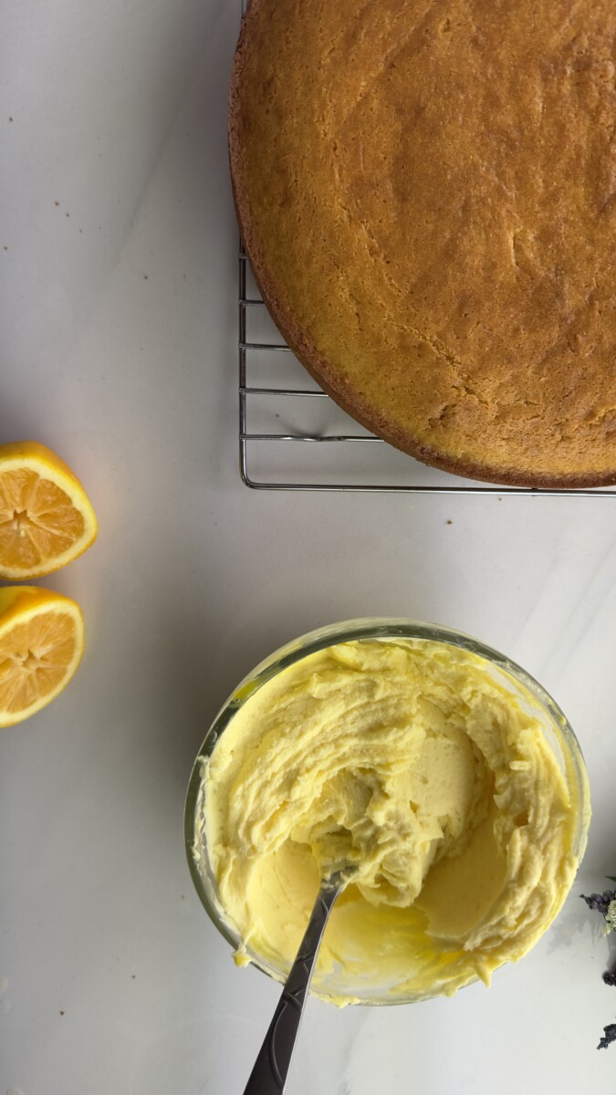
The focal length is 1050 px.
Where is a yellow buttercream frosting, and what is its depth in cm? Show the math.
Pixel: (389, 817)
Endpoints: (205, 767), (573, 866)
Apparent span = √((573 − 205)² + (866 − 767)²) = 381 px
Actual span ≈ 15.7 cm
Distance from the camera = focal length × actual span / apparent span = 1050 × 15.7 / 381 = 43.3 cm
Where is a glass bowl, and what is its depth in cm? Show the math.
Pixel: (352, 634)
Endpoints: (187, 844), (536, 683)
Apparent span = √((536 − 187)² + (844 − 683)²) = 384 px
Actual span ≈ 15.6 cm
Distance from the camera = focal length × actual span / apparent span = 1050 × 15.6 / 384 = 42.7 cm
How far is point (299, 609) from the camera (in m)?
0.47
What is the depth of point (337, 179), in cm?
36.2
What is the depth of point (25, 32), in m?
0.44
